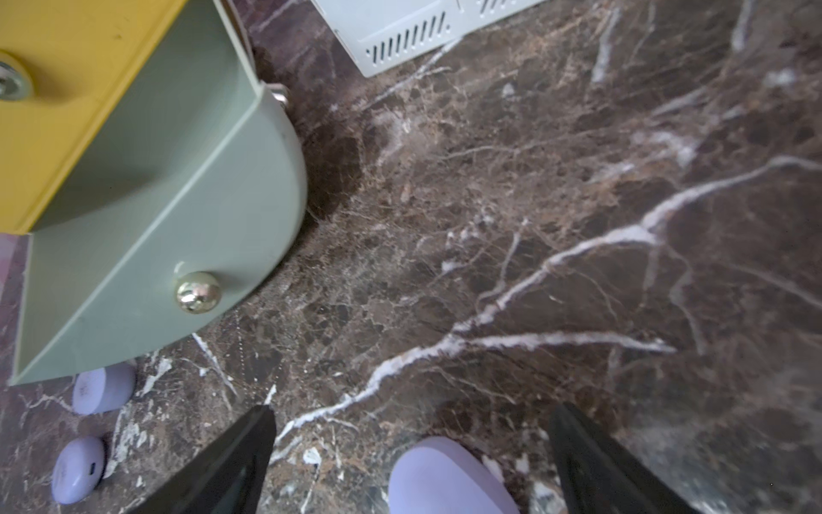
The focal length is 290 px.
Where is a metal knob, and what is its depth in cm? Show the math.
Position in the image: (198, 291)
Opposite edges: (195, 272), (200, 313)
Span in pixels = √((200 - 195)² + (313 - 272)²) = 41 px
Physical span ≈ 2.2 cm
Depth = focal length × physical span / span in pixels = 290 × 2.2 / 41 = 15.6 cm
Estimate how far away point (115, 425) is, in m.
0.275
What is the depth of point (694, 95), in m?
0.132
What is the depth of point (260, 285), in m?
0.229
